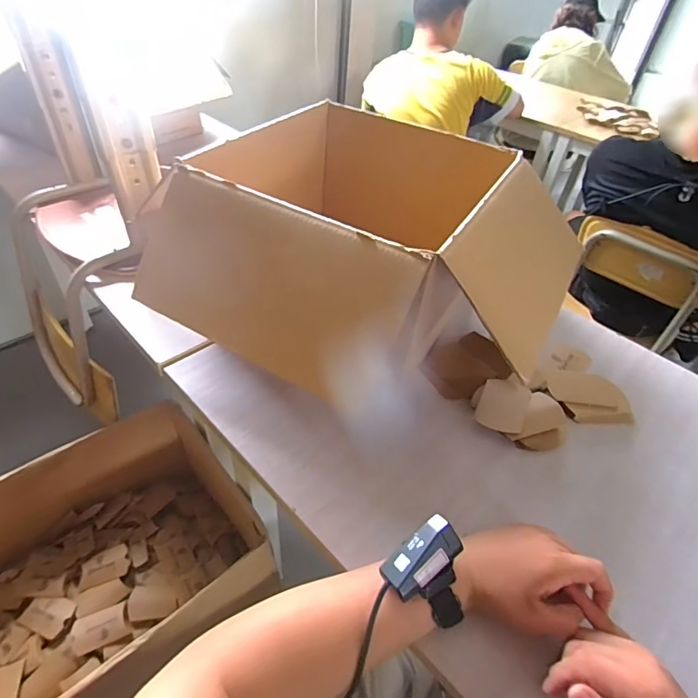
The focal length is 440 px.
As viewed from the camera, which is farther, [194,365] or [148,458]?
[148,458]

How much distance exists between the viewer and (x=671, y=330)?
1179 mm

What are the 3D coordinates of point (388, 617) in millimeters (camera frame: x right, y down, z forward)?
(33, 221, 366)

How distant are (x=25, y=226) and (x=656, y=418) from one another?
3.749 feet

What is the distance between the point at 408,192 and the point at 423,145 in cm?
10.0

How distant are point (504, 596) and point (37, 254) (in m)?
1.03

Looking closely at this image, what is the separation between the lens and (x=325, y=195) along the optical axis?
91.3 cm

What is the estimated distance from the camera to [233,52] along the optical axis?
1.63 metres

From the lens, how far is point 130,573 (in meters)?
0.82

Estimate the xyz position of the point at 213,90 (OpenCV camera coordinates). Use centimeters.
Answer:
(-32.6, -62.5, 107.0)

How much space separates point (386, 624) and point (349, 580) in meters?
0.05

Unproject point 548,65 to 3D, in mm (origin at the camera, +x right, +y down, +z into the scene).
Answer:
(944, -1344, 2099)

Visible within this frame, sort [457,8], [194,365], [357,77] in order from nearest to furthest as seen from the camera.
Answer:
[194,365], [457,8], [357,77]

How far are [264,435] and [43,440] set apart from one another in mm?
1712

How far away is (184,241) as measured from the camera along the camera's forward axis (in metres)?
0.54

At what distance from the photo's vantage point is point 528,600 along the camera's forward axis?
0.43 metres

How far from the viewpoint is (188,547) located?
2.903ft

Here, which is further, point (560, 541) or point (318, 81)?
point (318, 81)

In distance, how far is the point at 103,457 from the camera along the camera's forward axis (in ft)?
3.02

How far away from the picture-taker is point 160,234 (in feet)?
1.81

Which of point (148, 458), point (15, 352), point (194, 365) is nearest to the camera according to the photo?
point (194, 365)

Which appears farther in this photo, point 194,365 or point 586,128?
point 586,128

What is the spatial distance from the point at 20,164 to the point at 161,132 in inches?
14.18
